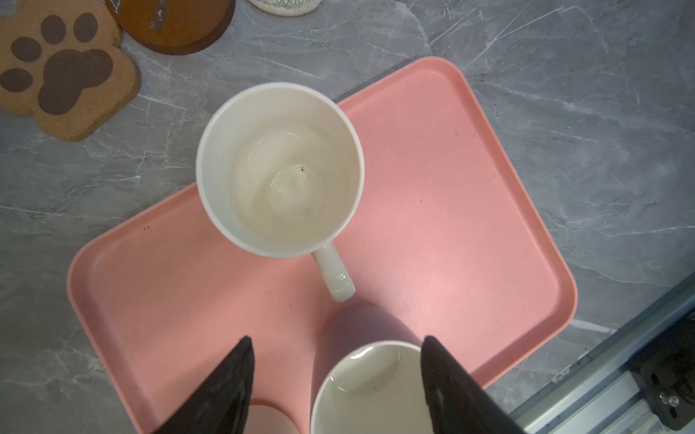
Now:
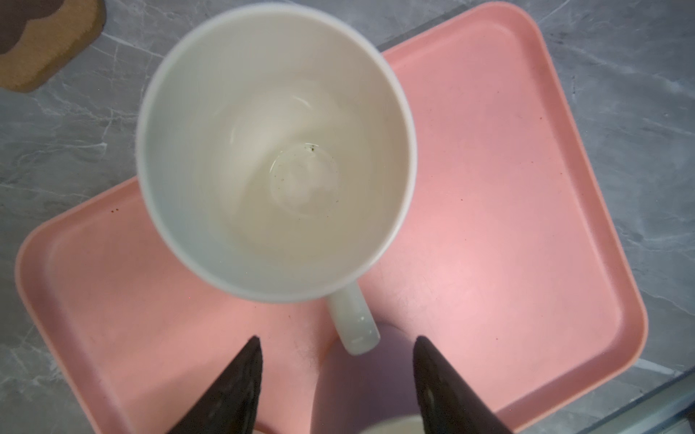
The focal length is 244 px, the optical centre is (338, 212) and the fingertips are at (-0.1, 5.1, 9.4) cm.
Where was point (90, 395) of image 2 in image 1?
[125, 386]
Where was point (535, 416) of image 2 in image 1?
[497, 374]
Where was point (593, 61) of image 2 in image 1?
[508, 92]
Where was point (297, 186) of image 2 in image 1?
[291, 199]
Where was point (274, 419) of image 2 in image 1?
[281, 397]
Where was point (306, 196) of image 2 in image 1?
[299, 205]
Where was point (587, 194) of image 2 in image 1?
[515, 189]
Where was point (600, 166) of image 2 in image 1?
[524, 168]
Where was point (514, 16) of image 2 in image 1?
[444, 65]
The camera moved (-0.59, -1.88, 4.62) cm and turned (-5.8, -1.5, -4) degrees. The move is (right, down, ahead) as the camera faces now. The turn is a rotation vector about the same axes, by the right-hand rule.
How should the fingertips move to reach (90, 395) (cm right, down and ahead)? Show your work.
Same point in image 1: (125, 386)
Lens distortion: small
Corrected for the turn = (125, 386) rotated by (5.8, 1.5, 4) degrees = (138, 335)
Shift in y = 335 - 395 = -60 px
Pixels from centre = 335 - 212 = 123 px
Depth = (focal length · move down - pixels from centre · move ahead) / shift = (244 · (-1.88) - 123 · 4.62) / (-60) = (-458.72 - 568.26) / (-60) = -1026.98 / (-60) = 17.1 cm
Right of the camera ≈ -17.4 cm
Down from the camera ≈ 12.0 cm
From the fingertips = (right, down, depth) - fingertips = (-17.4, 12.0, 17.1) - (-0.1, 5.1, 9.4) = (-17.3, 6.9, 7.7) cm
Would the fingertips close on that exact spot? no
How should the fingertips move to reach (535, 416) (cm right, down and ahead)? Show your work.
Same point in image 1: (497, 374)
Lens distortion: small
Corrected for the turn = (497, 374) rotated by (5.8, 1.5, 4) degrees = (486, 353)
Shift in y = 353 - 416 = -63 px
Pixels from centre = 353 - 212 = 141 px
Depth = (focal length · move down - pixels from centre · move ahead) / shift = (244 · (-1.88) - 141 · 4.62) / (-63) = (-458.72 - 651.42) / (-63) = -1110.14 / (-63) = 17.6 cm
Right of the camera ≈ 14.3 cm
Down from the camera ≈ 13.8 cm
From the fingertips = (right, down, depth) - fingertips = (14.3, 13.8, 17.6) - (-0.1, 5.1, 9.4) = (14.4, 8.7, 8.2) cm
Would the fingertips close on that exact spot? no
